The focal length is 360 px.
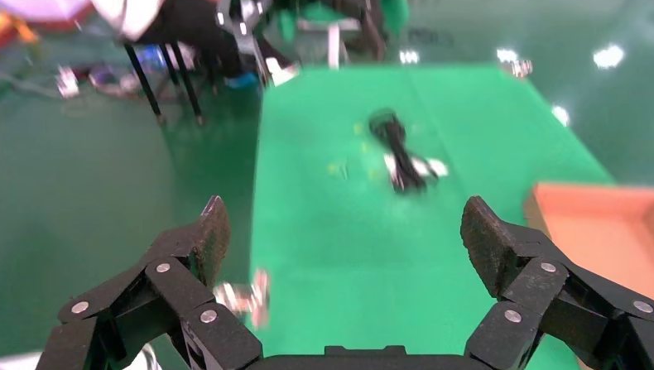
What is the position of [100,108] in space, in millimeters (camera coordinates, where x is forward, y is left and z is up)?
(2094, 1340, 456)

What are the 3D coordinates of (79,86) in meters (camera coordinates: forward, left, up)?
(2.267, 1.593, 0.633)

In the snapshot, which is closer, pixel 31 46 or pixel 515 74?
pixel 515 74

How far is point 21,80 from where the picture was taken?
2.288 m

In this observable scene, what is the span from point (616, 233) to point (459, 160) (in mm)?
248

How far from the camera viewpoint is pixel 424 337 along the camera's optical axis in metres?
0.427

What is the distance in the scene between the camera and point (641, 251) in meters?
0.512

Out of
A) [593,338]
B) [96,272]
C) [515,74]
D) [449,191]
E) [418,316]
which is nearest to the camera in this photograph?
[593,338]

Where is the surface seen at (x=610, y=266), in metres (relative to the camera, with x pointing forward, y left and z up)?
(0.495, -0.386, -0.111)

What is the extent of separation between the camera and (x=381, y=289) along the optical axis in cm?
47.0

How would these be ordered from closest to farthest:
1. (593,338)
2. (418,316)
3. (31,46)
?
1. (593,338)
2. (418,316)
3. (31,46)

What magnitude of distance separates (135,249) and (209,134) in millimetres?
735

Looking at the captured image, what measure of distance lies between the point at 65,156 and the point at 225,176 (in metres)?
0.863

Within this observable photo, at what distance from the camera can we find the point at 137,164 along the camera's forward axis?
1786 millimetres

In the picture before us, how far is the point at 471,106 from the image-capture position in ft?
2.494

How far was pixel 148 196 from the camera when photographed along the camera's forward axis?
1.646m

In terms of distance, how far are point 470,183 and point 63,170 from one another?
1922 millimetres

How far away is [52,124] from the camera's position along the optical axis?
1.988 m

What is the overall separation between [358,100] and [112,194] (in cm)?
140.2

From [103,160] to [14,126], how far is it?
681 mm

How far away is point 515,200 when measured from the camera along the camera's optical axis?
0.578 m

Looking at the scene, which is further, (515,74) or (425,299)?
(515,74)

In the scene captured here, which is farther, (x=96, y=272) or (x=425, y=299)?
(x=96, y=272)
